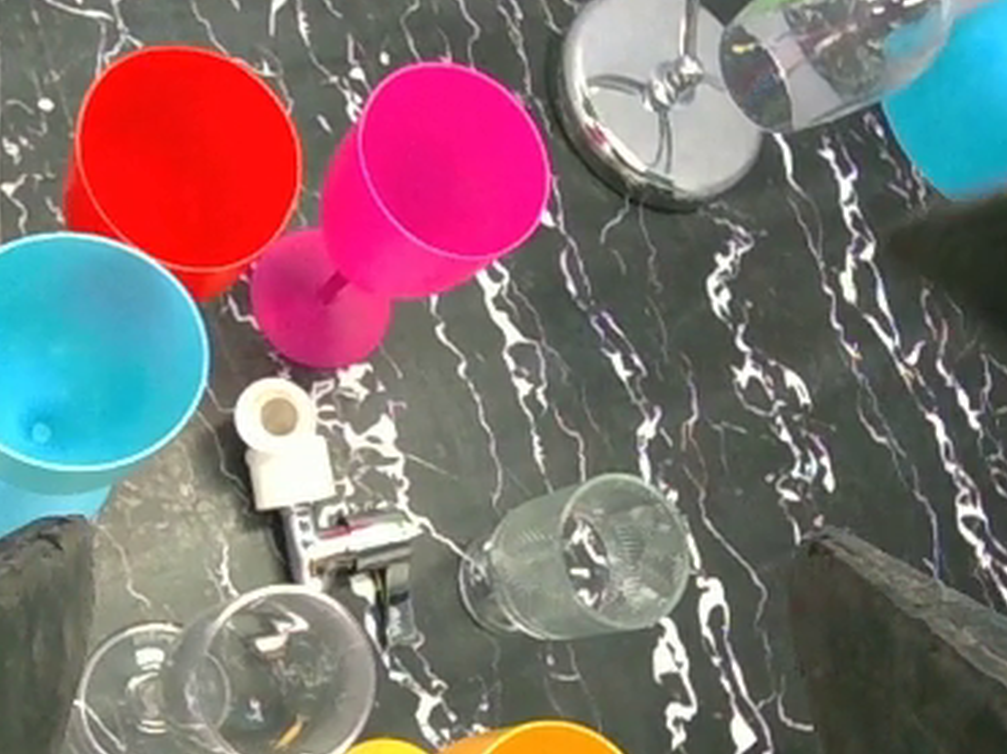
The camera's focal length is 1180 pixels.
Would the pink cup at (439, 161) make it through a 4 centimeters-wide passage? Write 1 for yes and 0 for no. Answer: 0
What's the camera's distance to the blue cup at (72, 352)? Reply in plain English. Answer: 44.6 centimeters, roughly.
I'd like the distance from the camera to the red cup at (183, 175). Reply in plain English. Answer: Roughly 47.4 centimeters from the viewpoint.
For the log: distance between the blue cup at (72, 352) and the red cup at (183, 175)? Reply in plain English. Answer: Roughly 8.6 centimeters.
